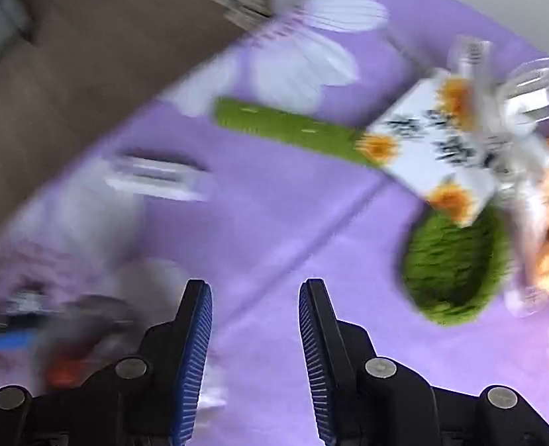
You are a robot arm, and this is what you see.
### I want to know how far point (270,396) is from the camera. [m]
0.228 m

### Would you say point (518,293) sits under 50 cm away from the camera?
yes

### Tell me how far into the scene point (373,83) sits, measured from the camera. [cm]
31.2 cm

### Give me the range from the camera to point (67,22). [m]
1.226 m

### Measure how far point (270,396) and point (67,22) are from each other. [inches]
59.1 in

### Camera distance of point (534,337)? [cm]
22.2 cm

